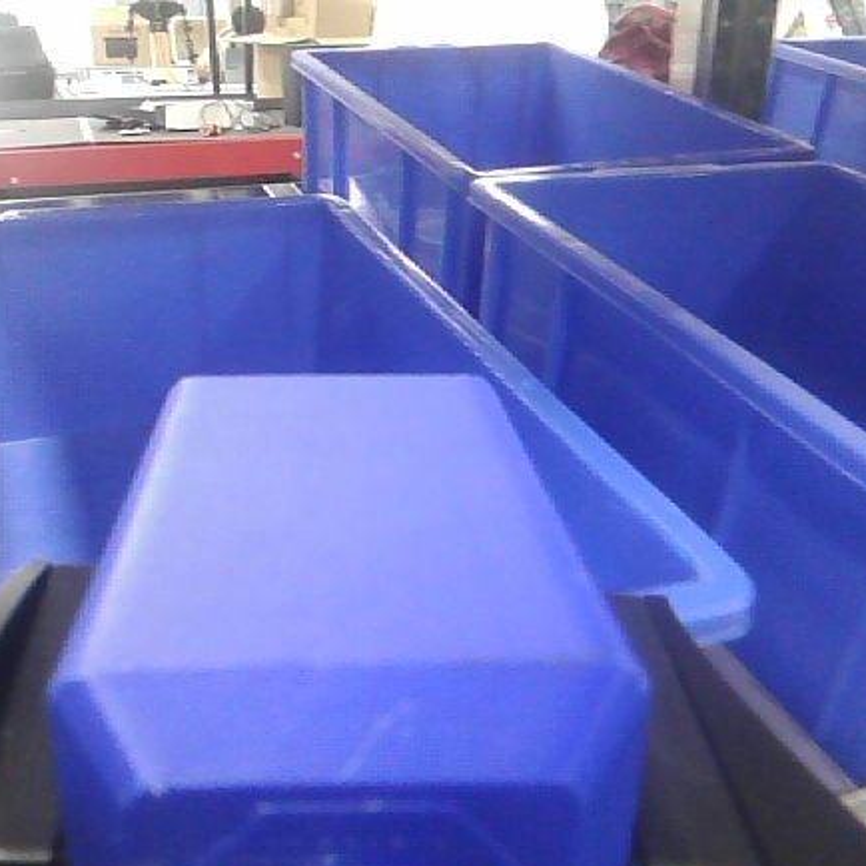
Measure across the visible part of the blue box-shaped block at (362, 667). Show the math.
Actual span ≈ 4.2 cm
Opposite edges: (60, 667), (637, 667)
Span in the image = 637 - 60 = 577 px
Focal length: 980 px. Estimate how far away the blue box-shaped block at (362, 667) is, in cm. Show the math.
Depth = focal length · actual span / span in the image = 980 · 4.2 / 577 = 7.1 cm
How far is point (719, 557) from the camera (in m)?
0.371
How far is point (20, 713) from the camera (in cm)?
9.3
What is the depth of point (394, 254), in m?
0.633
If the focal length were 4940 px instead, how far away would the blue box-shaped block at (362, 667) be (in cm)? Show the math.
Depth = focal length · actual span / span in the image = 4940 · 4.2 / 577 = 36.0 cm
